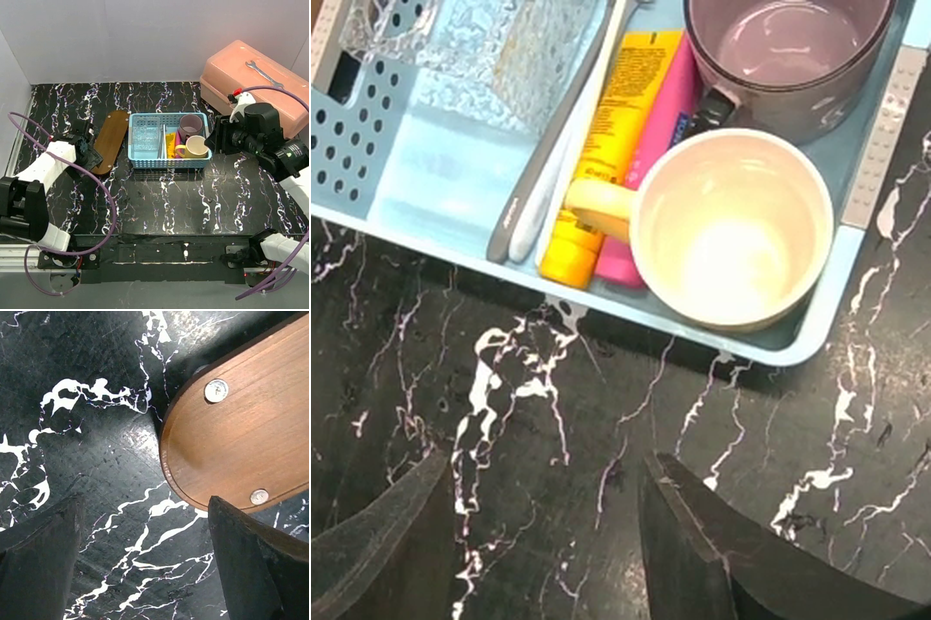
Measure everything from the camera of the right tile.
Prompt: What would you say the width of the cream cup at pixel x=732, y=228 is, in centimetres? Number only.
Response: 8.0

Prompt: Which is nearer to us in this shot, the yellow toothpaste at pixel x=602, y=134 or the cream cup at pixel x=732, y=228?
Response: cream cup

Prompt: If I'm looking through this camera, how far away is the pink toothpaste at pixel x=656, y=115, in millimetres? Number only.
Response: 389

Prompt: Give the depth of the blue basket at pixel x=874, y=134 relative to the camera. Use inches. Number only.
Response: 12.2

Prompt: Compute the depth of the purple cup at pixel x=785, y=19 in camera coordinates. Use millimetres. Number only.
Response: 395

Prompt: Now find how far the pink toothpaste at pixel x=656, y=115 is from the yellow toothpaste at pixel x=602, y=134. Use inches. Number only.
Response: 1.3

